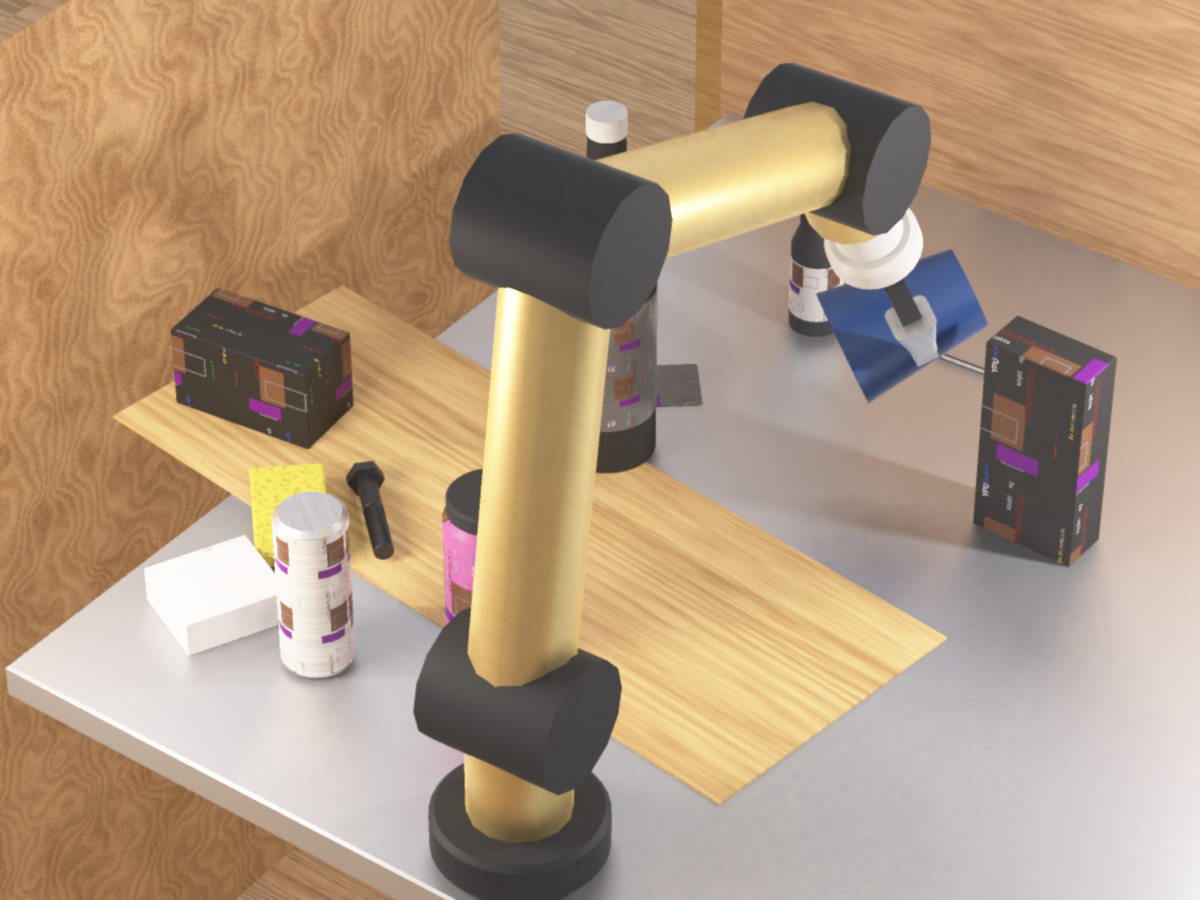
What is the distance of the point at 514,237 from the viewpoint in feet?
7.687

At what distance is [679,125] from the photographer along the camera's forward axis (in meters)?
4.769

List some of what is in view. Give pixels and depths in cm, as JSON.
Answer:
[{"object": "box", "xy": [1043, 440], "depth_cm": 281.7}]

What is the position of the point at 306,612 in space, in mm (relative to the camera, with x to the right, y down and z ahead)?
(-206, 114, 2725)

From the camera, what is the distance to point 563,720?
8.206 ft

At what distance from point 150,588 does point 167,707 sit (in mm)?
115

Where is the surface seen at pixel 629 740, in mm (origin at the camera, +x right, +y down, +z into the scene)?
(21, 203, 2712)

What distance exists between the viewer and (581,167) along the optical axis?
235.2cm

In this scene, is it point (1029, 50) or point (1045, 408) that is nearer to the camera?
point (1045, 408)

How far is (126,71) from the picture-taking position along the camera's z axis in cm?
308.4

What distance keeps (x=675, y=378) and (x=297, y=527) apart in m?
0.464

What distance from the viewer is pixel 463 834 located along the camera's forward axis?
258.8 centimetres

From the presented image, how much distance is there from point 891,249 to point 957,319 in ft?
0.380

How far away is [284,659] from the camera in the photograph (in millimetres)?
2769

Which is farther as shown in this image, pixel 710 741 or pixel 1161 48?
pixel 1161 48

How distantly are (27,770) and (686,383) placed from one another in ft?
2.319

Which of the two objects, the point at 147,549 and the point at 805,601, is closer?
the point at 805,601

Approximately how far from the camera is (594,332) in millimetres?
2387
